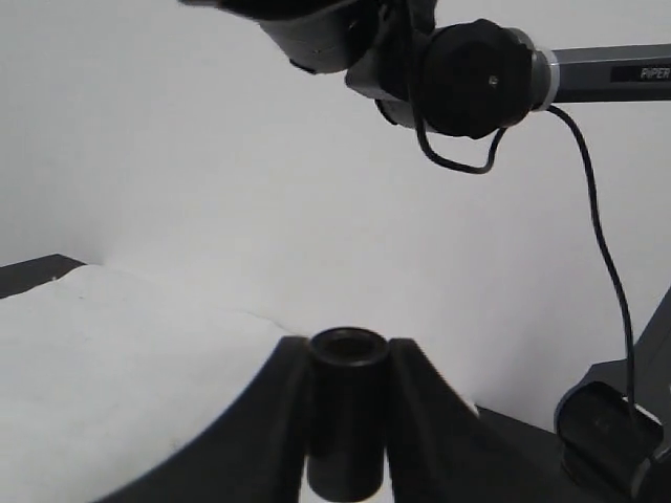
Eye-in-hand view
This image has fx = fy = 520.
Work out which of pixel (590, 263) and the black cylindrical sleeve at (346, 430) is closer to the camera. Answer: The black cylindrical sleeve at (346, 430).
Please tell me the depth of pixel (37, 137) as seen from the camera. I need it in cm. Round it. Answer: ~76 centimeters.
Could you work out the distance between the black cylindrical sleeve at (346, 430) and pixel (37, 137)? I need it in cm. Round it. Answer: ~81 centimeters.
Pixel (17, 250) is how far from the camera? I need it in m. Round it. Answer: ~0.82 meters.
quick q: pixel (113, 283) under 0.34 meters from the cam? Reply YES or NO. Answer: NO.
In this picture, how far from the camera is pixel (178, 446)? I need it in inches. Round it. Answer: ~18 inches.
